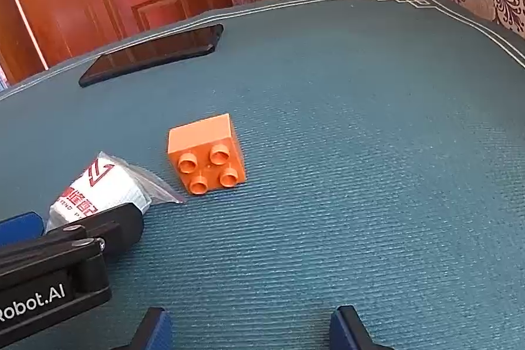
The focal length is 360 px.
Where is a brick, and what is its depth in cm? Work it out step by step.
Pixel: (207, 162)
Endpoints: (172, 166), (240, 147)
Span in the image = √((240 − 172)² + (166 − 147)²) = 71 px
Real span ≈ 3.3 cm
Distance = focal length × real span / span in the image = 360 × 3.3 / 71 = 16.7 cm
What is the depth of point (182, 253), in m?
0.163
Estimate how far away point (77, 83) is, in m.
0.378
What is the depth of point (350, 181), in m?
0.169
